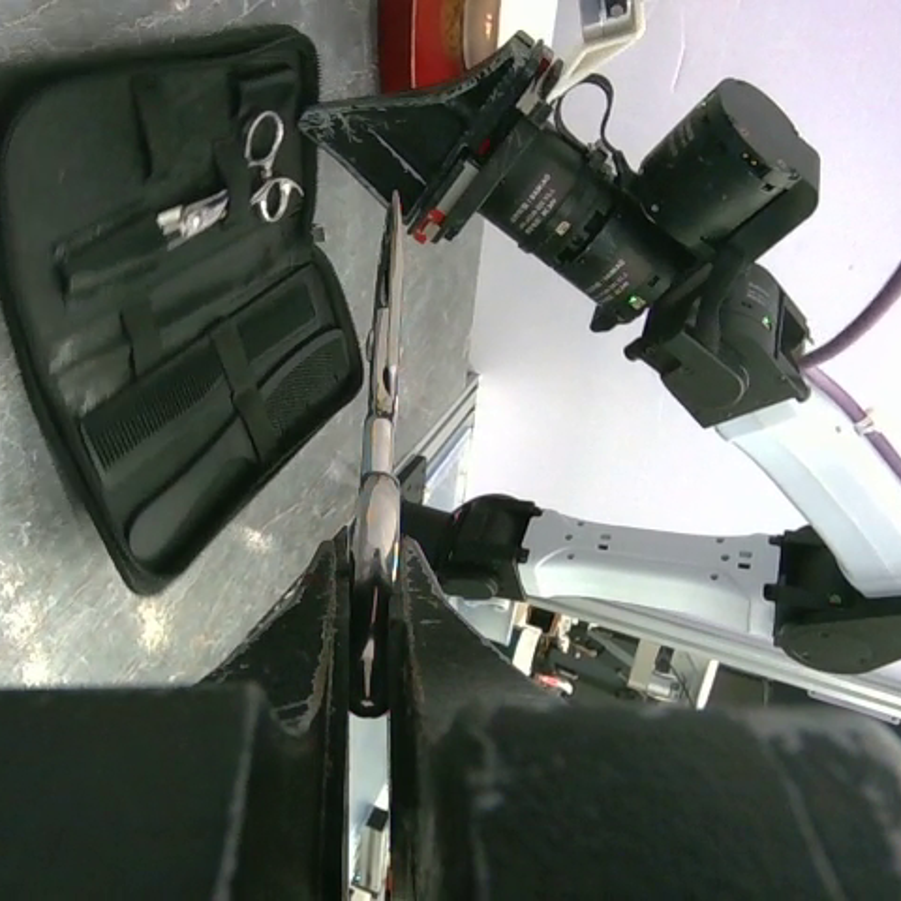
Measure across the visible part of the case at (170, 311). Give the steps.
Physical span ≈ 21.2 cm
Edges: (130, 51), (207, 541)
Span in pixels = √((207 − 130)² + (541 − 51)²) = 496 px
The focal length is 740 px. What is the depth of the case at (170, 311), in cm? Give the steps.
Depth = focal length × physical span ÷ span in pixels = 740 × 21.2 ÷ 496 = 31.6 cm
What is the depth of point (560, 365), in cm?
89.1
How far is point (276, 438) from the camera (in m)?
0.402
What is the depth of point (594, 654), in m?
1.586
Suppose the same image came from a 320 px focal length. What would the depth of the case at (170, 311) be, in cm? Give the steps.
Depth = focal length × physical span ÷ span in pixels = 320 × 21.2 ÷ 496 = 13.7 cm
